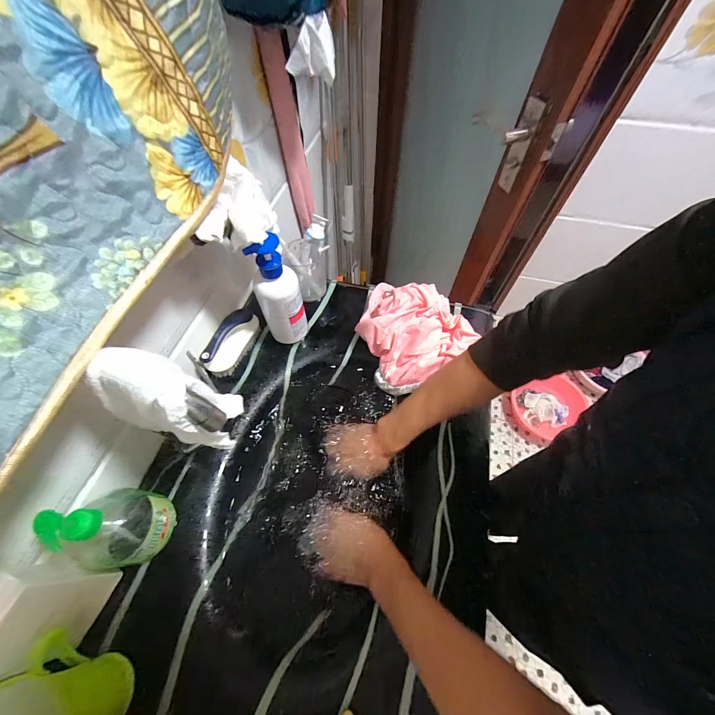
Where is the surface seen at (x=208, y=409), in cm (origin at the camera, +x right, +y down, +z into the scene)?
(-14.3, 4.9, 28.9)

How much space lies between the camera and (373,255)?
138.8 cm

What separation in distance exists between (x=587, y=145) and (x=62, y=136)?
1.276 metres

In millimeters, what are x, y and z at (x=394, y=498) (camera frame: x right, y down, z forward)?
(60, 228, 490)

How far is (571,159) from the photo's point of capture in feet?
3.160

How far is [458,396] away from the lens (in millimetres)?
410

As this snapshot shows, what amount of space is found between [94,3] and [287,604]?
2.156 ft

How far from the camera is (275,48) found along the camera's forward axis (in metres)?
0.495

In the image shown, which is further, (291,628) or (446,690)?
(291,628)

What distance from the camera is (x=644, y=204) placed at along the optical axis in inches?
44.34

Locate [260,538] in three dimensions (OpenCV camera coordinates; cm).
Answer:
(-14.2, 26.6, 44.3)

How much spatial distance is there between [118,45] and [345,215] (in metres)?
0.891

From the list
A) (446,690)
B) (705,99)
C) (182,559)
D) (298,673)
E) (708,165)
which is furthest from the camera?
(708,165)

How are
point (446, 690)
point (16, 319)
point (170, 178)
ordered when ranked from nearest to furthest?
1. point (16, 319)
2. point (446, 690)
3. point (170, 178)

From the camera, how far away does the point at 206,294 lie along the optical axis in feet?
1.630

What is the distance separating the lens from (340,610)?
412 millimetres

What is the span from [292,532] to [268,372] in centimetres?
26.5

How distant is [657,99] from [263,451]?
4.470 ft

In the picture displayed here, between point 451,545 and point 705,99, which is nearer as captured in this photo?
point 451,545

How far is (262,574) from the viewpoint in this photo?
1.390 feet

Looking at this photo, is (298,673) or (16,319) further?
(298,673)

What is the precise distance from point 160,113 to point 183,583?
1.806 ft

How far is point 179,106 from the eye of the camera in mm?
300
